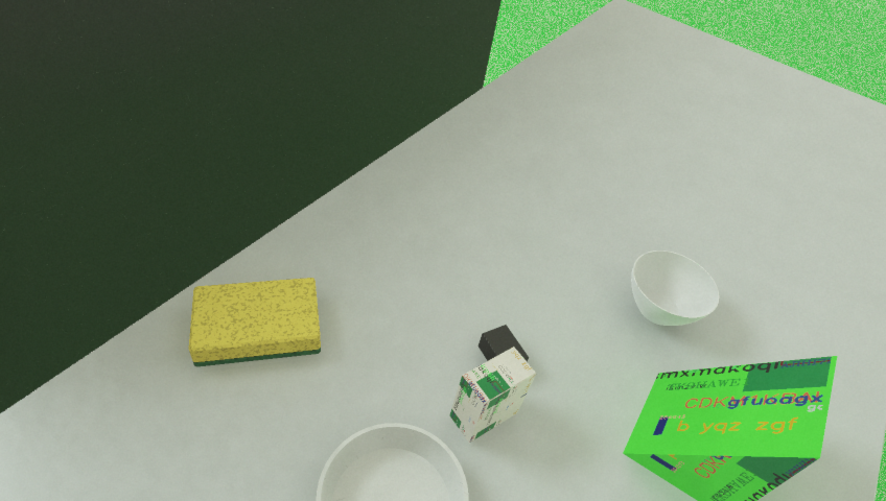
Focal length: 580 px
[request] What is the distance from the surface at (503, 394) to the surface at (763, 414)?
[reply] 18.6 cm
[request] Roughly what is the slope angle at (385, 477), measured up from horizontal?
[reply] 0 degrees
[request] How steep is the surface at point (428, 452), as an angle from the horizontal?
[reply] 69 degrees
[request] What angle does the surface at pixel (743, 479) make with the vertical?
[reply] 0 degrees
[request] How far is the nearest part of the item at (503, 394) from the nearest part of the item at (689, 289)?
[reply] 15.7 cm
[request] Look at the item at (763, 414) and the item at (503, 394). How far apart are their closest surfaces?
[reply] 9.0 cm
